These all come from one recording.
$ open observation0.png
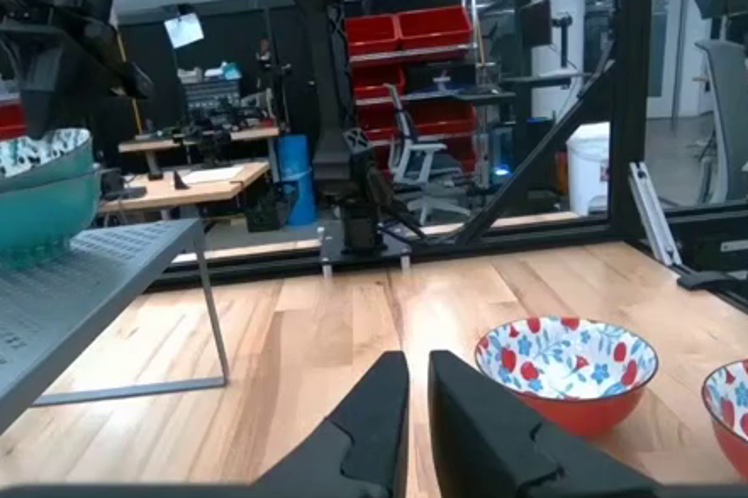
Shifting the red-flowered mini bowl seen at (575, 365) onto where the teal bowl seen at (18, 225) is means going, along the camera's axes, 37.9 cm to the left, 9.9 cm up and 8.5 cm back.
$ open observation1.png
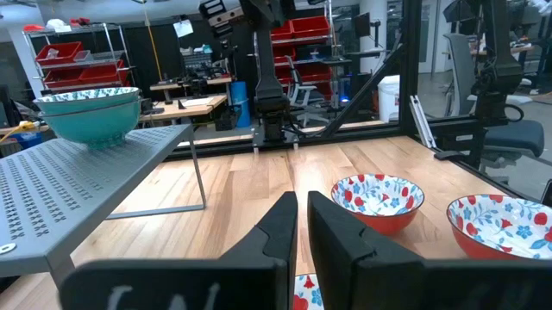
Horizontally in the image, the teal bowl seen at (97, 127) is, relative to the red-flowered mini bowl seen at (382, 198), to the left.
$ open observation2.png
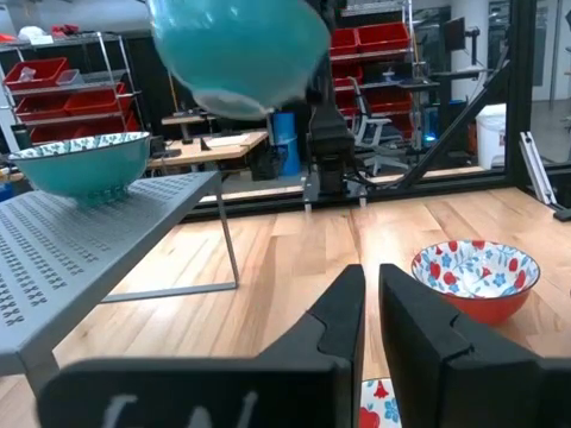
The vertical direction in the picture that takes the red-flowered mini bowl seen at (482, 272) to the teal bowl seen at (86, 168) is up.
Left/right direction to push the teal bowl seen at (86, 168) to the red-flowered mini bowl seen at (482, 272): right.
